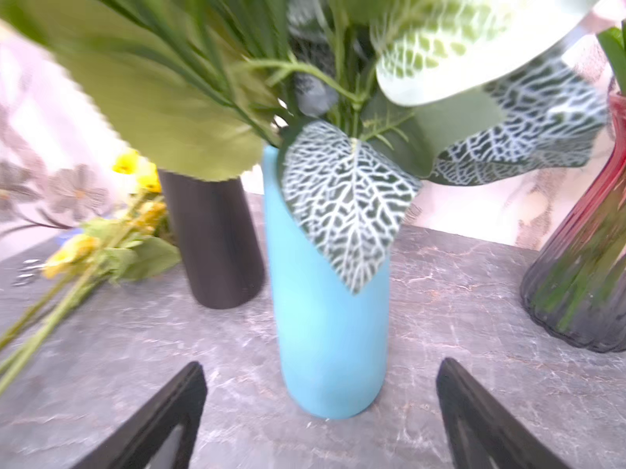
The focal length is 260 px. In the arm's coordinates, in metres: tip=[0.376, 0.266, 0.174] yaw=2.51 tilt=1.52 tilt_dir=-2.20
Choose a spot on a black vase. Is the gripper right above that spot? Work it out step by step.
Black vase: at (207, 207)
Spot straight below the gripper: below the image
Gap right in the image ≈ -0.111 m
Gap up in the image ≈ 0.177 m
Image right, in the arm's axes = (cos(yaw), sin(yaw)) = (cos(2.51), sin(2.51)) = (-0.807, 0.590)
Image up, in the arm's axes = (-sin(yaw), cos(yaw)) = (-0.590, -0.807)
Move = gap right × image right + gap up × image up = -0.111 × (-0.807, 0.590) + 0.177 × (-0.590, -0.807) = (-0.015, -0.208) m
New position = tip + move = (0.376, 0.266) + (-0.015, -0.208) = (0.361, 0.058) m
Length of the move = √((-0.015)² + (-0.208)²) = 0.209 m
Lined up (within 0.02 m)? 0.209 ≥ 0.02, so no
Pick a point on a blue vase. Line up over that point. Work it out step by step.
Blue vase: at (332, 324)
Spot straight below the gripper: below the image
Gap right in the image ≈ 0.006 m
Gap up in the image ≈ 0.064 m
Image right, in the arm's axes = (cos(yaw), sin(yaw)) = (cos(2.51), sin(2.51)) = (-0.807, 0.590)
Image up, in the arm's axes = (-sin(yaw), cos(yaw)) = (-0.590, -0.807)
Move = gap right × image right + gap up × image up = 0.006 × (-0.807, 0.590) + 0.064 × (-0.590, -0.807) = (-0.043, -0.048) m
New position = tip + move = (0.376, 0.266) + (-0.043, -0.048) = (0.333, 0.218) m
Length of the move = √((-0.043)² + (-0.048)²) = 0.064 m
Lined up already (within 0.02 m)? 0.064 ≥ 0.02, so no
